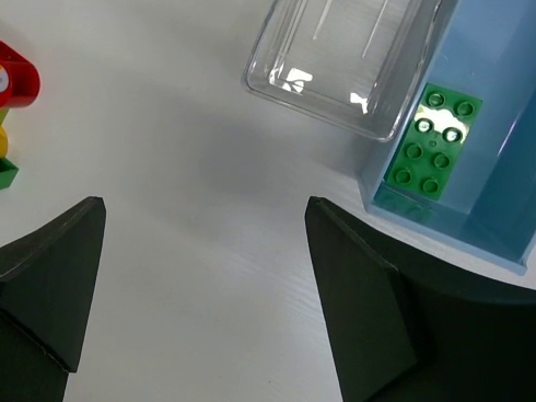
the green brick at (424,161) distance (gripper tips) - 162 millimeters
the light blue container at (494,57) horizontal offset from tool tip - 167 millimeters right
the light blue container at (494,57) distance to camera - 246 millimeters
